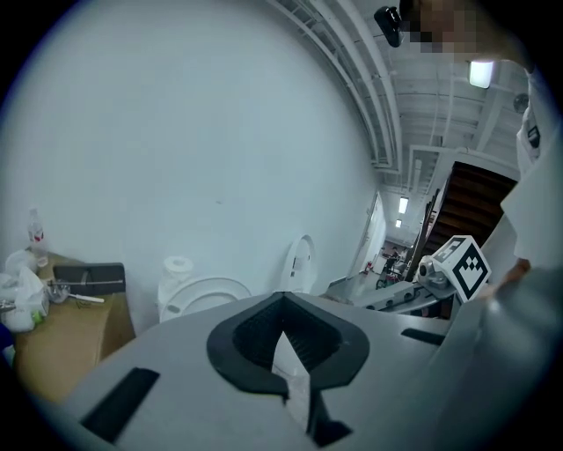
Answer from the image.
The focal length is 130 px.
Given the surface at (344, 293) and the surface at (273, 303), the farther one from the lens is the surface at (344, 293).
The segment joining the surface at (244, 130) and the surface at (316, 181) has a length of 670mm.
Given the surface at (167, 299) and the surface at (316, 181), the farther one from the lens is the surface at (316, 181).
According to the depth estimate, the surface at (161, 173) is 407mm from the camera.
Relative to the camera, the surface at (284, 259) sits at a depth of 1021mm.
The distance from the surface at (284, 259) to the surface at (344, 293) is 1733mm.
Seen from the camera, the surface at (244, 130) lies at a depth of 581mm.
